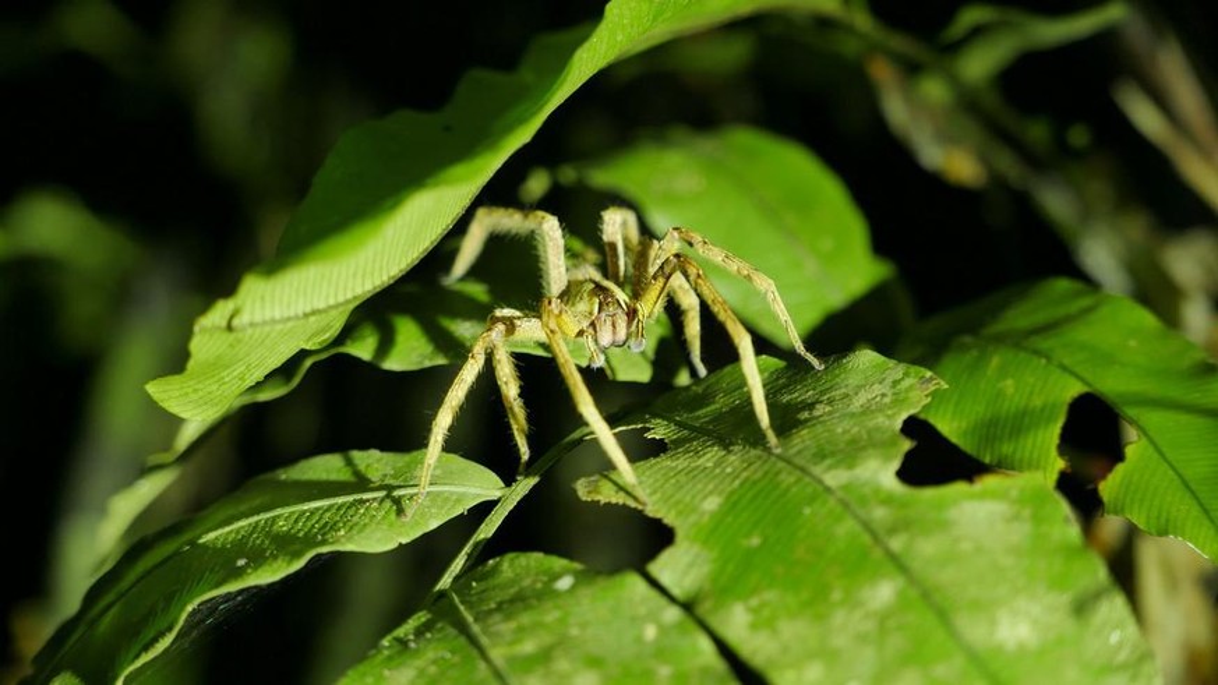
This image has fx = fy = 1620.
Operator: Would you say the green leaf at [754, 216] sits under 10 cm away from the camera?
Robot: no
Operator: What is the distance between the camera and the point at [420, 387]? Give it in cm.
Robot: around 41.3 cm
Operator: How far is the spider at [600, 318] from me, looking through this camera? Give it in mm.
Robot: around 296 mm
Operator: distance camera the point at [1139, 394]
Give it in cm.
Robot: around 26.0 cm
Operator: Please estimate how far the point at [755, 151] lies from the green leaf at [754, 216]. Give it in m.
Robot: around 0.021 m
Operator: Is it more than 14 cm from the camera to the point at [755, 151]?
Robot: yes
